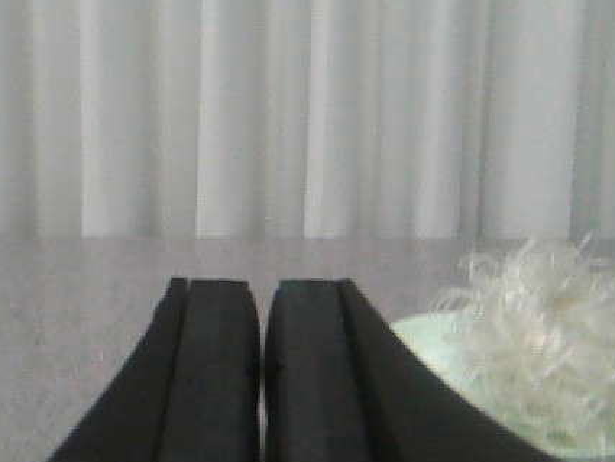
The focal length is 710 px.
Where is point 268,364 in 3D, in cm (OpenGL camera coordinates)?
(-0.6, -1.9, -10.2)

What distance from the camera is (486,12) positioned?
0.797 meters

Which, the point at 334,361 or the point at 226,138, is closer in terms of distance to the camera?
the point at 334,361

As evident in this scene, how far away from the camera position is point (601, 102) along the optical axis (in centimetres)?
83.4

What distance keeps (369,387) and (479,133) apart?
78.8 centimetres

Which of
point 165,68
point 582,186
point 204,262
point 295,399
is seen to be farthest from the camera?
point 582,186

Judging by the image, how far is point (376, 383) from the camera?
0.085 metres

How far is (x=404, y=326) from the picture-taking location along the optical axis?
52.1 centimetres

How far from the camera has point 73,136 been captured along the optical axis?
0.795 m

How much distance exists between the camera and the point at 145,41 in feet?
2.542

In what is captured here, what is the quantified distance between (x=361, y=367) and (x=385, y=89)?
74.2 centimetres

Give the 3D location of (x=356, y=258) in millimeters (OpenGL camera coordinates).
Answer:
(51, -28, -757)

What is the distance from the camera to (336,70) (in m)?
0.782

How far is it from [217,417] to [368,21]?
750 mm

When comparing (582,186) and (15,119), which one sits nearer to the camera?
(15,119)

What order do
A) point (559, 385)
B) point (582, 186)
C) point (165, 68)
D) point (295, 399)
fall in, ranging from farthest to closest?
1. point (582, 186)
2. point (165, 68)
3. point (559, 385)
4. point (295, 399)

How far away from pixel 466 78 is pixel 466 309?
457 mm

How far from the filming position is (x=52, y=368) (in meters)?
0.484

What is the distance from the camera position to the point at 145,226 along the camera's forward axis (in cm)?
83.8

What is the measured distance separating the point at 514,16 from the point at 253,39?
0.964 ft

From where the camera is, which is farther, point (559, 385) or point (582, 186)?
point (582, 186)

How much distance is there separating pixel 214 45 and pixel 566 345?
515 millimetres

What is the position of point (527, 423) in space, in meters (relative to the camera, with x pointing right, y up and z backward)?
(0.111, -0.096, -0.380)
